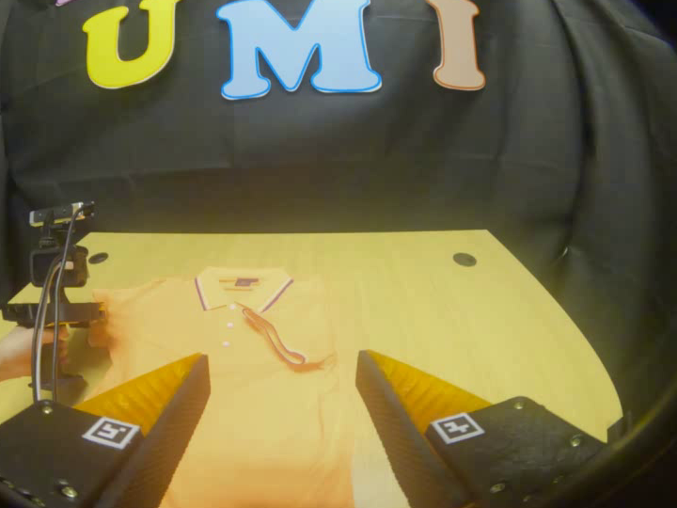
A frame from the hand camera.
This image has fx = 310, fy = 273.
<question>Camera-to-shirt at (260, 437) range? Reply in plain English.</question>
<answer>26.7 centimeters.</answer>
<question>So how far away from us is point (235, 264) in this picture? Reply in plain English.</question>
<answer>Estimated at 57.1 centimeters.</answer>
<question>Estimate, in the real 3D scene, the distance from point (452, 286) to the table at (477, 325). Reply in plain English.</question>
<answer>About 11.1 centimeters.</answer>
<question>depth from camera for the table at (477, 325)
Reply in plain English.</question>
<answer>44.8 centimeters.</answer>
